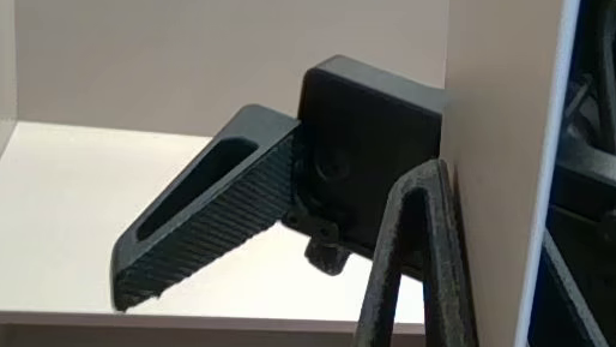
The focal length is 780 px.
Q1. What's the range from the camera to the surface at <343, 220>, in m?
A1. 0.229 m

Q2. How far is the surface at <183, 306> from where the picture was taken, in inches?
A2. 35.1 in

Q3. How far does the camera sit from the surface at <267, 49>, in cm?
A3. 121.5 cm

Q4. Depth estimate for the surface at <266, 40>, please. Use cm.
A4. 120.7 cm

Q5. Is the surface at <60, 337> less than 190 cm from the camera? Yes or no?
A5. Yes

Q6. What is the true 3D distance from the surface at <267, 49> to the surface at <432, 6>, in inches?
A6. 10.2 in

